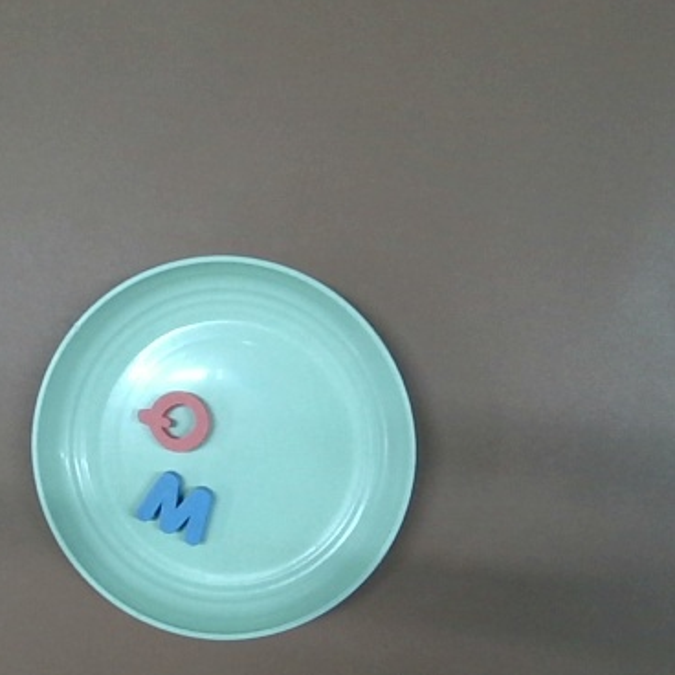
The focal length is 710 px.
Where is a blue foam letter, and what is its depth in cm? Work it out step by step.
Pixel: (180, 512)
Opposite edges: (149, 492), (207, 521)
Span in pixels = sqrt((207 - 149)^2 + (521 - 492)^2) = 65 px
Real span: about 3.5 cm
Depth = focal length * real span / span in pixels = 710 * 3.5 / 65 = 38.2 cm
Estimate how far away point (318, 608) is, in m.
0.37
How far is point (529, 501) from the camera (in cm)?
37.9
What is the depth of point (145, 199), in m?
0.38
